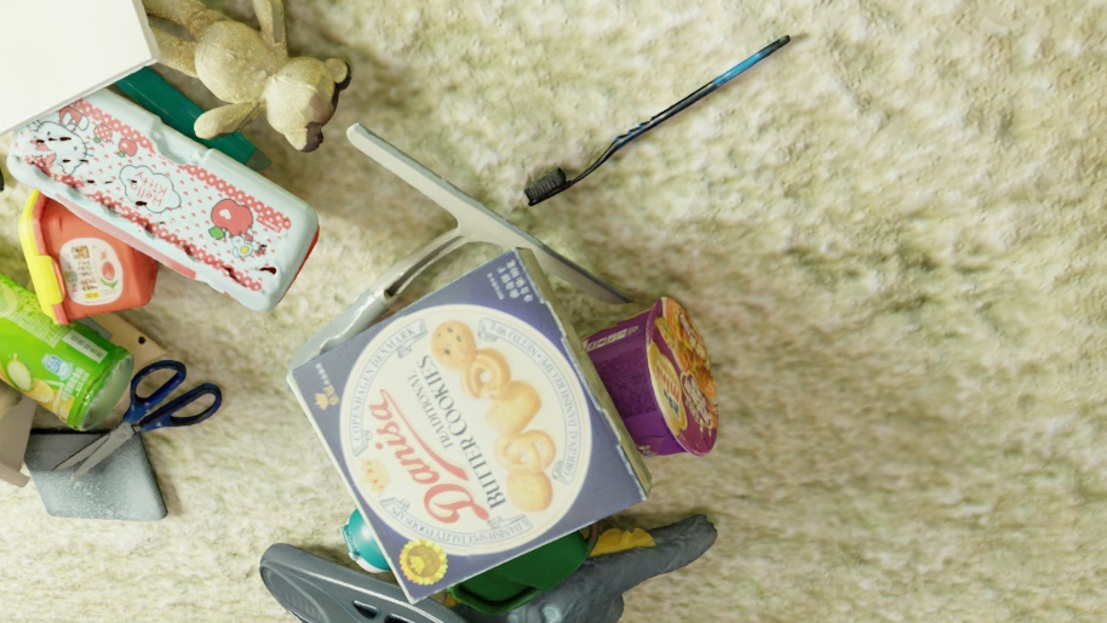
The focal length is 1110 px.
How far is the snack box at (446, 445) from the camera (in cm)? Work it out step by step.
Edge pixels: (407, 307), (534, 549)
Real size parallel to the image plane ≈ 18.2 cm
Size in pixels = √((534 - 407)² + (549 - 307)²) = 273 px
Depth = focal length × real size / size in pixels = 1110 × 18.2 / 273 = 74.0 cm
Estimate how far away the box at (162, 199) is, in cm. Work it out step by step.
Edge pixels: (25, 125), (296, 278)
Real size parallel to the image plane ≈ 20.1 cm
Size in pixels = √((296 - 25)² + (278 - 125)²) = 311 px
Depth = focal length × real size / size in pixels = 1110 × 20.1 / 311 = 71.7 cm
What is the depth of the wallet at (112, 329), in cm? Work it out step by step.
Edge pixels: (33, 277), (154, 360)
Real size parallel to the image plane ≈ 11.7 cm
Size in pixels = √((154 - 33)² + (360 - 277)²) = 147 px
Depth = focal length × real size / size in pixels = 1110 × 11.7 / 147 = 88.3 cm
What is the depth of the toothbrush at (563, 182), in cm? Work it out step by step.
Edge pixels: (524, 196), (790, 40)
Real size parallel to the image plane ≈ 19.4 cm
Size in pixels = √((790 - 524)² + (196 - 40)²) = 308 px
Depth = focal length × real size / size in pixels = 1110 × 19.4 / 308 = 69.9 cm
